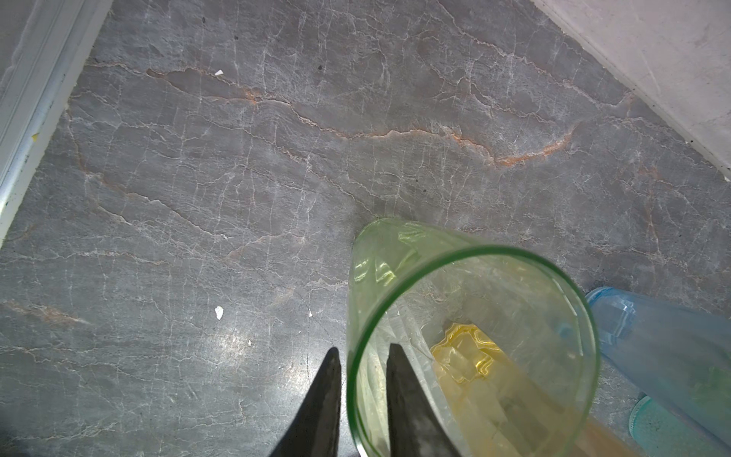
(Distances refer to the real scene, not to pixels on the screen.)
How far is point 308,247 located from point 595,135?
268 mm

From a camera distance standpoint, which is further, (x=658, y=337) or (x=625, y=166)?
(x=625, y=166)

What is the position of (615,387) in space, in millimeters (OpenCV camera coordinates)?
(261, 167, 268)

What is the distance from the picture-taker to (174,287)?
0.648ft

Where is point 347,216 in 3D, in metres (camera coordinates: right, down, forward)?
(-0.014, 0.000, 0.208)

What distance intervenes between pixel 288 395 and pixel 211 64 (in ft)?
0.829

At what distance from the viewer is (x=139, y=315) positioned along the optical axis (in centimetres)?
19.7

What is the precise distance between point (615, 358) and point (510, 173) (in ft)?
0.565

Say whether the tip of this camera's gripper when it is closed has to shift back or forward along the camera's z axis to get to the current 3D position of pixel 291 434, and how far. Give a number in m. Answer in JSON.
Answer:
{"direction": "back", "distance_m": 0.036}

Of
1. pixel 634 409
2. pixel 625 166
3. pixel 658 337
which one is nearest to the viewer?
pixel 658 337

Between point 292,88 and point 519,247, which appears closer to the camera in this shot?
point 292,88

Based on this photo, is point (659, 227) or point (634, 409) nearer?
point (659, 227)

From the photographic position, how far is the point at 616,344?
215 millimetres

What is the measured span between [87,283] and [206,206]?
101 millimetres

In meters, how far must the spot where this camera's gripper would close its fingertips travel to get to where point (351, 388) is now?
0.020

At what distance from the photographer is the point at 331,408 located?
2.76 inches

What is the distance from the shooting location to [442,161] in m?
0.213

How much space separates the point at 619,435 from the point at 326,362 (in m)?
0.388

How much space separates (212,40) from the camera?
7.13 inches

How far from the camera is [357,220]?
8.25 inches

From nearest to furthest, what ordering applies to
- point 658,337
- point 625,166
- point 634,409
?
point 658,337, point 625,166, point 634,409

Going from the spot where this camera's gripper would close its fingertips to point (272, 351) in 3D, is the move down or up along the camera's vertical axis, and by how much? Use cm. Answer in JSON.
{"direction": "down", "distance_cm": 5.4}

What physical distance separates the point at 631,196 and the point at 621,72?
0.346 ft

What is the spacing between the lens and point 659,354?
7.37 inches

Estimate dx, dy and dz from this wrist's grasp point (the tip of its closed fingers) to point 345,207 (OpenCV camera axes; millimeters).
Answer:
(-15, -58, 113)

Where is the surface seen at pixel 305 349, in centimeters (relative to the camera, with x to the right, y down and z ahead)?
(-5.0, 10.5, 21.7)

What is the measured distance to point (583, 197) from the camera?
0.769 feet
